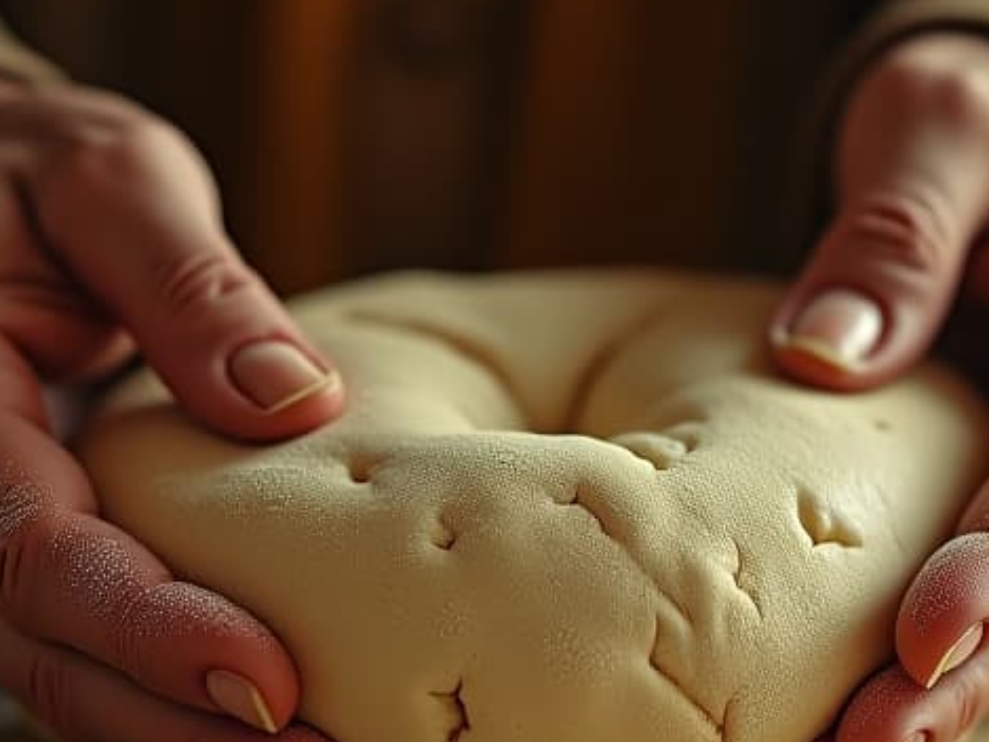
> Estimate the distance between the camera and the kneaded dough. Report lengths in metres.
0.672 m
